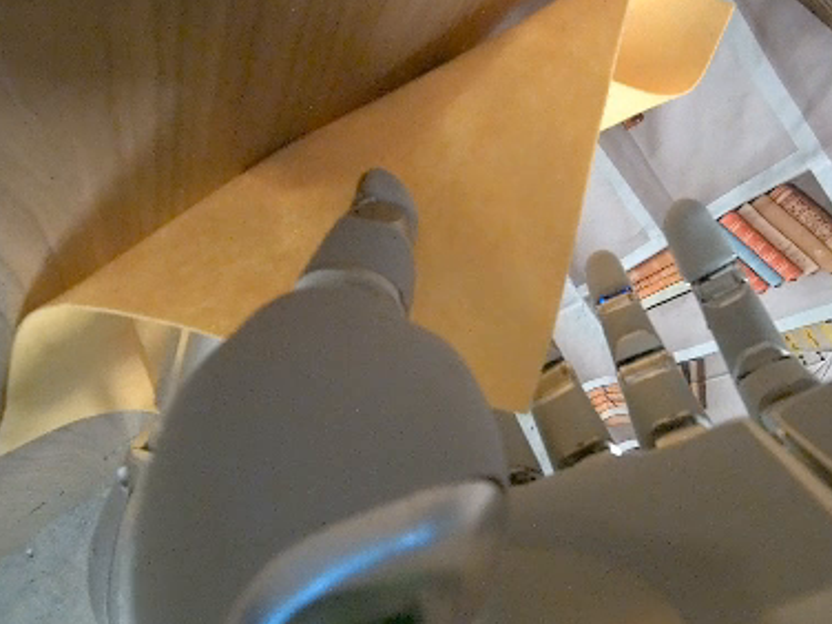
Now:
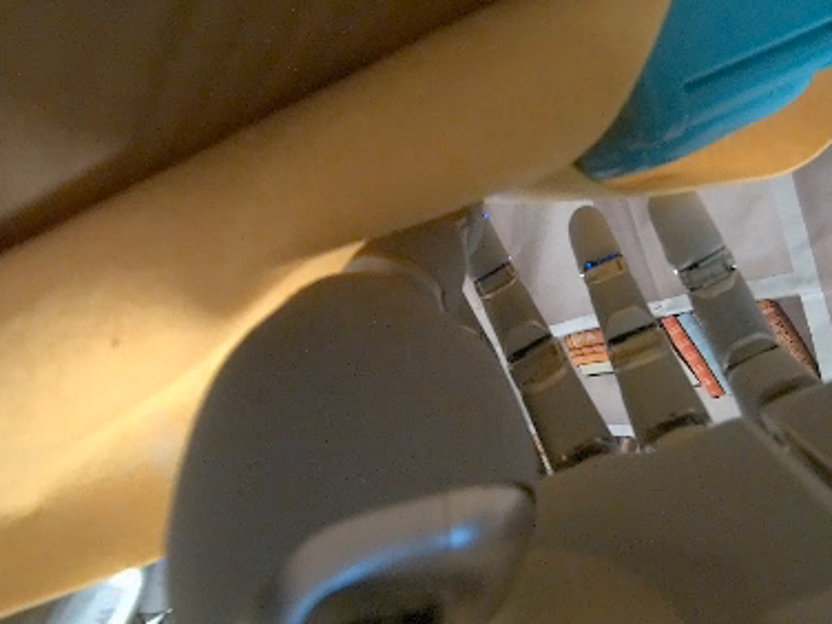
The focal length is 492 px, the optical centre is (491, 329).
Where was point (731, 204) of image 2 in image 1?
[722, 107]
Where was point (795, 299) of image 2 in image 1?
[807, 174]
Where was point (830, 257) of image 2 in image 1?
[827, 124]
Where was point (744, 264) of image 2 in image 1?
[752, 158]
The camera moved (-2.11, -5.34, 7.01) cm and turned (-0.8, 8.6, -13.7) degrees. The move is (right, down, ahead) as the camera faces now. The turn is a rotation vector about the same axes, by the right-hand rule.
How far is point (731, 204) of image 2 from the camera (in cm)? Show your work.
Same point in image 1: (722, 107)
Lens distortion: small, but non-square pixels can throw off triangulation
Depth by eye ≈ 46.3 cm
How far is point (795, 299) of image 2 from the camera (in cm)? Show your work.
Same point in image 1: (807, 174)
Lens distortion: small, but non-square pixels can throw off triangulation
Depth by eye ≈ 46.1 cm
